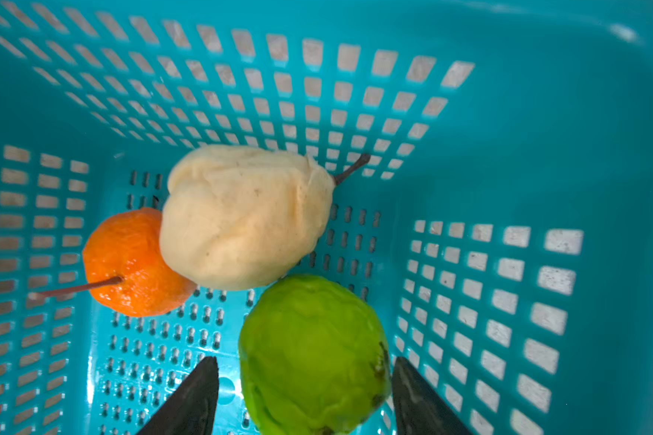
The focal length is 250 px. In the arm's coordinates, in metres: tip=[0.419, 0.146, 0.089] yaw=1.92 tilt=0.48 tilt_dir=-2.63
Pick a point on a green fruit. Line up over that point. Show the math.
Green fruit: pixel (312, 355)
Going straight down, the gripper lands at: (304, 369)
Gap right in the image ≈ 0.004 m
Gap up in the image ≈ 0.007 m
Image right, in the arm's axes = (cos(yaw), sin(yaw)) = (cos(1.92), sin(1.92)) = (-0.342, 0.940)
Image up, in the arm's axes = (-sin(yaw), cos(yaw)) = (-0.940, -0.342)
Move = gap right * image right + gap up * image up = 0.004 * (-0.342, 0.940) + 0.007 * (-0.940, -0.342) = (-0.008, 0.001) m
Target = tip + move = (0.419, 0.146) + (-0.008, 0.001) = (0.411, 0.147) m
Distance to move = sqrt((-0.008)^2 + 0.001^2) = 0.008 m
Lined up before moving (within 0.02 m)? 0.008 < 0.02, so yes
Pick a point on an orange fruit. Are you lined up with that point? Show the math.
Orange fruit: pixel (135, 263)
Going straight down, the gripper lands at: (304, 369)
Gap right in the image ≈ -0.084 m
Gap up in the image ≈ 0.034 m
Image right, in the arm's axes = (cos(yaw), sin(yaw)) = (cos(1.92), sin(1.92)) = (-0.342, 0.940)
Image up, in the arm's axes = (-sin(yaw), cos(yaw)) = (-0.940, -0.342)
Move = gap right * image right + gap up * image up = -0.084 * (-0.342, 0.940) + 0.034 * (-0.940, -0.342) = (-0.003, -0.091) m
Target = tip + move = (0.419, 0.146) + (-0.003, -0.091) = (0.416, 0.055) m
Distance to move = sqrt((-0.003)^2 + (-0.091)^2) = 0.091 m
Lined up (within 0.02 m)? 0.091 >= 0.02, so no
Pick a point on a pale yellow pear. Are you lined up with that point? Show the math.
Pale yellow pear: pixel (240, 220)
Going straight down, the gripper lands at: (304, 369)
Gap right in the image ≈ -0.025 m
Gap up in the image ≈ 0.053 m
Image right, in the arm's axes = (cos(yaw), sin(yaw)) = (cos(1.92), sin(1.92)) = (-0.342, 0.940)
Image up, in the arm's axes = (-sin(yaw), cos(yaw)) = (-0.940, -0.342)
Move = gap right * image right + gap up * image up = -0.025 * (-0.342, 0.940) + 0.053 * (-0.940, -0.342) = (-0.041, -0.042) m
Target = tip + move = (0.419, 0.146) + (-0.041, -0.042) = (0.378, 0.104) m
Distance to move = sqrt((-0.041)^2 + (-0.042)^2) = 0.059 m
Lined up (within 0.02 m)? 0.059 >= 0.02, so no
